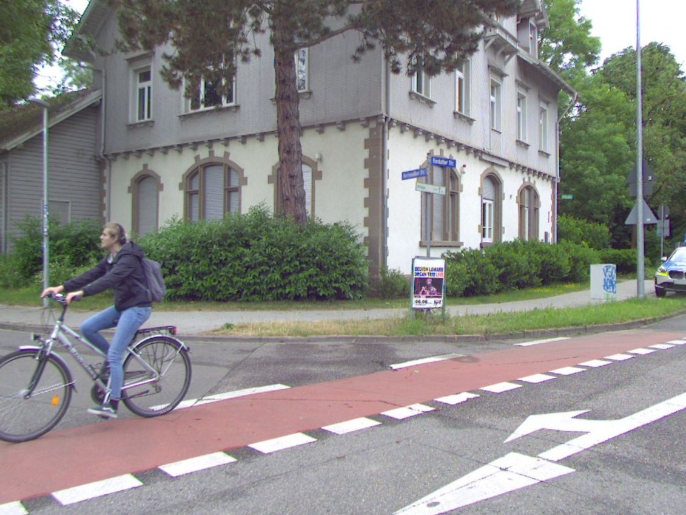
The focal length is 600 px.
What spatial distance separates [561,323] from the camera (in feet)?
37.1

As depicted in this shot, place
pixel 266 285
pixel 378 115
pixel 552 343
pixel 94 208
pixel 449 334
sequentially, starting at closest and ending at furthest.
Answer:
pixel 552 343
pixel 449 334
pixel 266 285
pixel 378 115
pixel 94 208

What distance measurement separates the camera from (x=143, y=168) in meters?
22.1

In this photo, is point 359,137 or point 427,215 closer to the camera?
point 359,137

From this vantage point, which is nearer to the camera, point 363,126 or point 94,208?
point 363,126

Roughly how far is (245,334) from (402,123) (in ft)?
30.2

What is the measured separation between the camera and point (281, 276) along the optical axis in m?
13.6

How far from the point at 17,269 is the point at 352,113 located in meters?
10.3

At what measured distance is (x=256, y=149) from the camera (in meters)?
18.8

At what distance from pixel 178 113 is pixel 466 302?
39.1 feet

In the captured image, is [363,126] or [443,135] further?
[443,135]

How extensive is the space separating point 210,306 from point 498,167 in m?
14.3

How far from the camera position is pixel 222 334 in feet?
33.1

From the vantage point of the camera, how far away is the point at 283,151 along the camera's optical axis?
14.5m

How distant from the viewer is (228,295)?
13.6m

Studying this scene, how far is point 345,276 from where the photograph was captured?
1396 centimetres

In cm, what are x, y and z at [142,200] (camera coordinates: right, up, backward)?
(-752, 206, -2251)

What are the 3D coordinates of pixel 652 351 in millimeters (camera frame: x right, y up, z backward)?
(4452, -1291, -8723)

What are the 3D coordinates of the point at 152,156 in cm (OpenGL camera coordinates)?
(-694, 352, -2181)

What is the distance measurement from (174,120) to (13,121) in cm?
846

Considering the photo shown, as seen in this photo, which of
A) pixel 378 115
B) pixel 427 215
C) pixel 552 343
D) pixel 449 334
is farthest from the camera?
pixel 427 215

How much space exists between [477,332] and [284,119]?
6957 millimetres

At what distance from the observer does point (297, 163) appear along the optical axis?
48.0 ft
